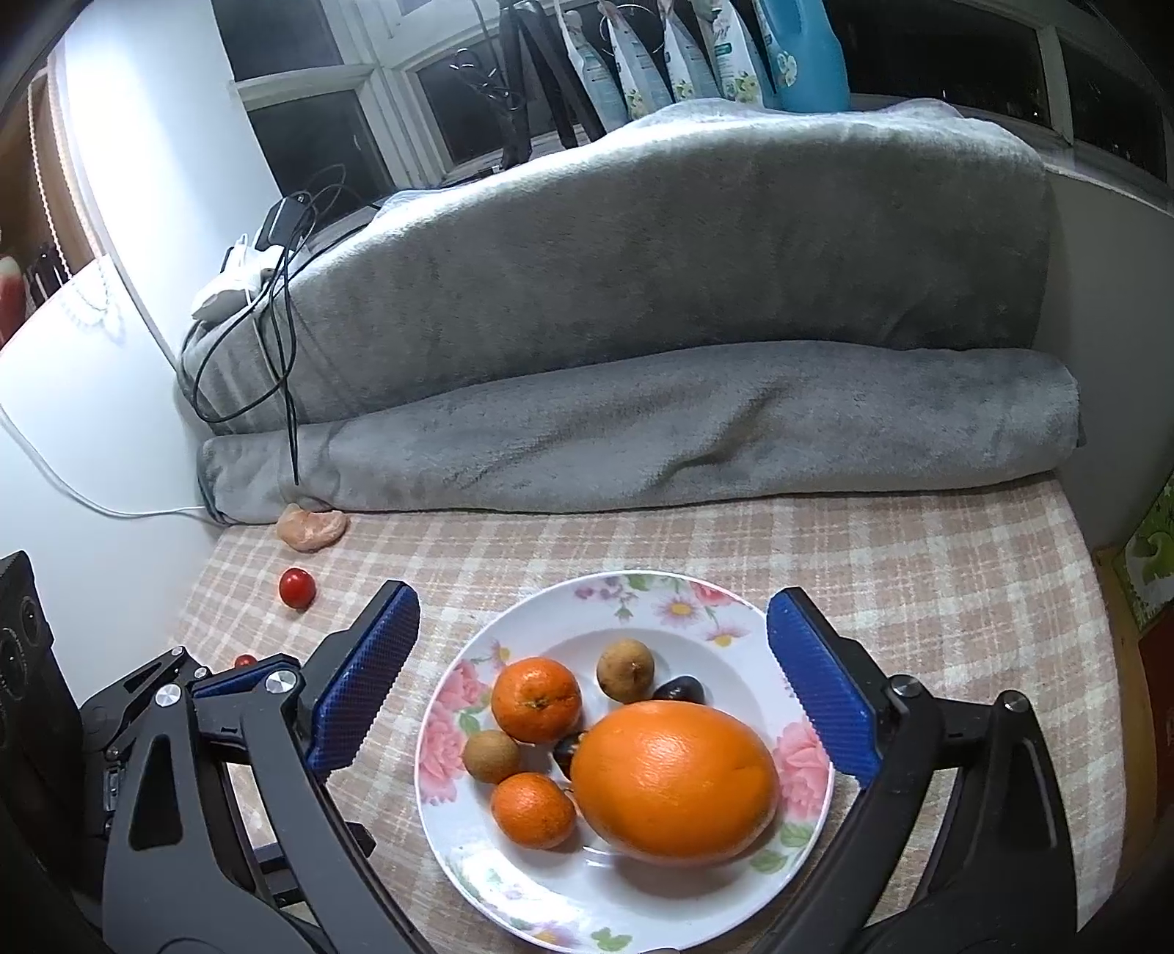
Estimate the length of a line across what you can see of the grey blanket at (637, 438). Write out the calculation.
True size ≈ 8.8 cm
Edge pixels: (633, 359), (642, 506)
Size in the image = √((642 - 633)² + (506 - 359)²) = 147 px
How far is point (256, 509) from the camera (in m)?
0.401
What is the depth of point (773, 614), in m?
0.105
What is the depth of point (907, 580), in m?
0.188
